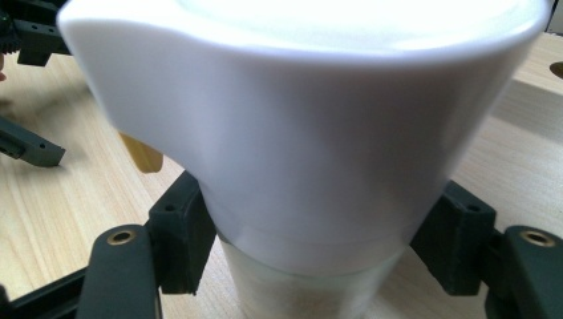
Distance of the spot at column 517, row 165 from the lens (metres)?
Depth: 0.196 metres.
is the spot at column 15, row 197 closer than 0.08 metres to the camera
No
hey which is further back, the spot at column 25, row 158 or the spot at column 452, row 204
My answer is the spot at column 25, row 158.
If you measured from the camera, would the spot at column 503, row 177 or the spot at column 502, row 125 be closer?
The spot at column 503, row 177, I think.
